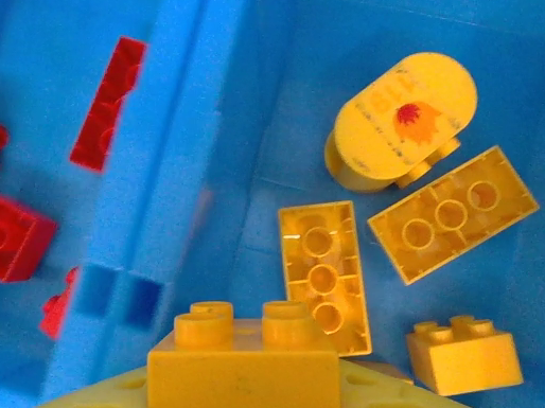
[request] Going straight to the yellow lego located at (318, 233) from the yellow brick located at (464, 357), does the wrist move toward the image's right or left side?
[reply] Left.
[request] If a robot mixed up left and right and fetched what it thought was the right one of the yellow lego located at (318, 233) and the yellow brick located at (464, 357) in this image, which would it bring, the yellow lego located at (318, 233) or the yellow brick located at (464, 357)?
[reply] The yellow lego.
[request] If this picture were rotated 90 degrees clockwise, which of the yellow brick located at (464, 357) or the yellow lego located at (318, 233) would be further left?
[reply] The yellow brick.
